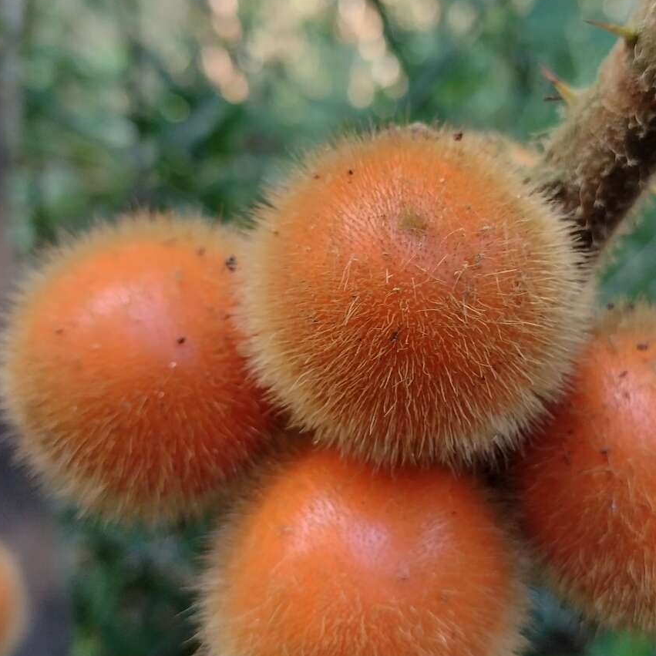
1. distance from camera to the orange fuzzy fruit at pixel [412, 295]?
11.7cm
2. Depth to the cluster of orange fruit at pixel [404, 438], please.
12.2cm
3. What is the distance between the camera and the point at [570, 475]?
13.1cm
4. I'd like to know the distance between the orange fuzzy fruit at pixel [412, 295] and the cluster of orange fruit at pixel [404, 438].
1.5cm
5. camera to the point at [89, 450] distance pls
13.4cm
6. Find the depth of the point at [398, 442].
12.3cm
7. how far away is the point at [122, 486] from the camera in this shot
13.7cm
